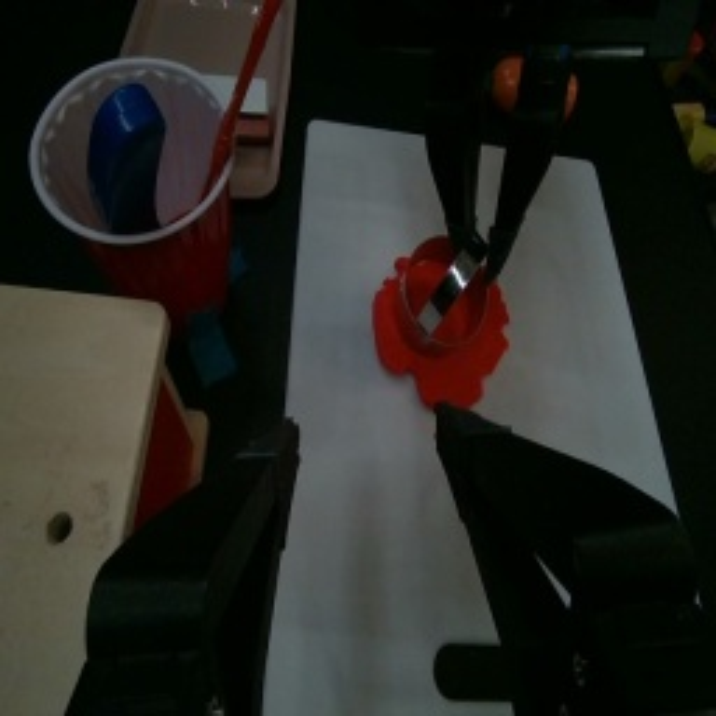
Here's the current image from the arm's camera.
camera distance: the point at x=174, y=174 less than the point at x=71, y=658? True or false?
False
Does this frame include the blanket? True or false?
False
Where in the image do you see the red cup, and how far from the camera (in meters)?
x=135, y=169, 0.191 metres
